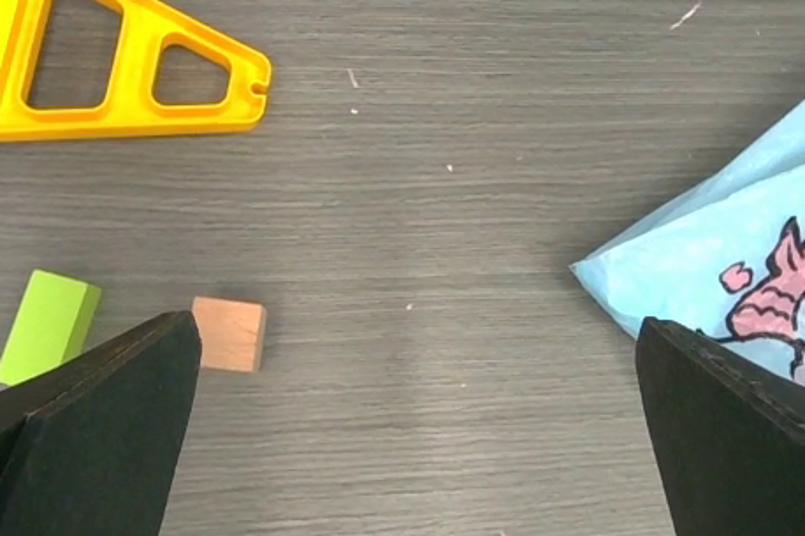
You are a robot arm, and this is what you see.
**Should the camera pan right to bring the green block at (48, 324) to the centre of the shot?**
no

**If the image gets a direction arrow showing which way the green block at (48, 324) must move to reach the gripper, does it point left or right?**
right

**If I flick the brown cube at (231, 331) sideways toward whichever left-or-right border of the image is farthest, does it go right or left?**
right

